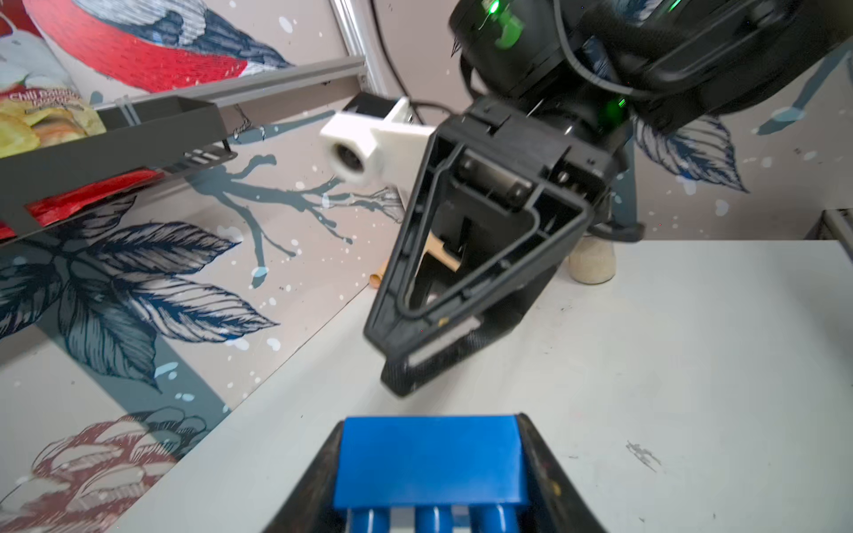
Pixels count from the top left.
longest extent of the dark blue lego brick = 4.3 centimetres
